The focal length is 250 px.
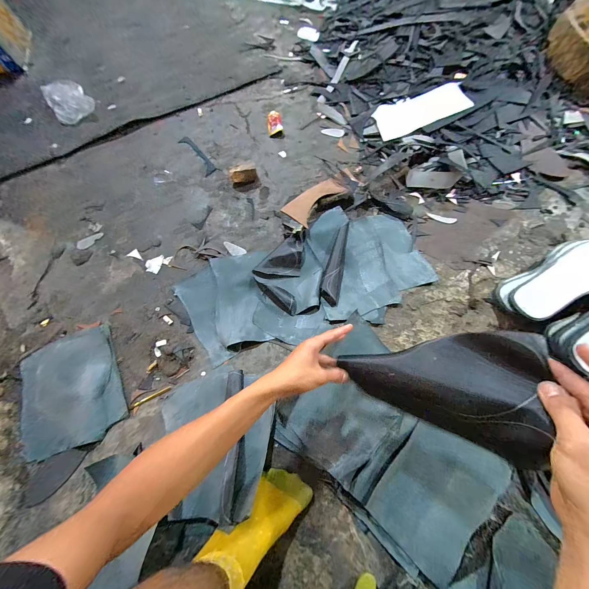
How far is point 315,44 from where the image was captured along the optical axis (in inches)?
37.13

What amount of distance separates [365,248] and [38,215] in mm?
927

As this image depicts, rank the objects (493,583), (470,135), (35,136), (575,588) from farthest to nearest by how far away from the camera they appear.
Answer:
(35,136)
(470,135)
(493,583)
(575,588)

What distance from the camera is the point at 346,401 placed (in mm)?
514

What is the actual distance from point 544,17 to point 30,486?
1825 millimetres

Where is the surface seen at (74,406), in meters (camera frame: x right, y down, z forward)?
(-0.490, 0.250, 0.562)

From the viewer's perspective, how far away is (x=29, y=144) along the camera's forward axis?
827mm

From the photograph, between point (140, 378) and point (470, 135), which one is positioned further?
point (470, 135)

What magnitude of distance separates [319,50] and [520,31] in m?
0.627

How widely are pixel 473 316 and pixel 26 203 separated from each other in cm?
125.2

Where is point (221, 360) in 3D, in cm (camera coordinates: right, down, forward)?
(-17.4, 15.7, 59.8)

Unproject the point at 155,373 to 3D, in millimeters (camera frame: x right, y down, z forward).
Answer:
(-332, 187, 600)

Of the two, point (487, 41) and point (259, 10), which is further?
point (259, 10)

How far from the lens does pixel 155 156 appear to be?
0.794 m

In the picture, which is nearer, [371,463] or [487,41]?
[371,463]

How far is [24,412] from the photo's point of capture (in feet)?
1.842

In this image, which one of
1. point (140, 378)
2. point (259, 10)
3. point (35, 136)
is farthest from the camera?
point (259, 10)

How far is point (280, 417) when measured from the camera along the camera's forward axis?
1.688 feet

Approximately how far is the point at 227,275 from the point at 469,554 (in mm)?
723

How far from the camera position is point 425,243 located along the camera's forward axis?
2.192 feet

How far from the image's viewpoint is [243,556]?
1.203 ft

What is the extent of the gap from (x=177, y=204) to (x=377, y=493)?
0.859 metres

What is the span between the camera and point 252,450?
473 millimetres
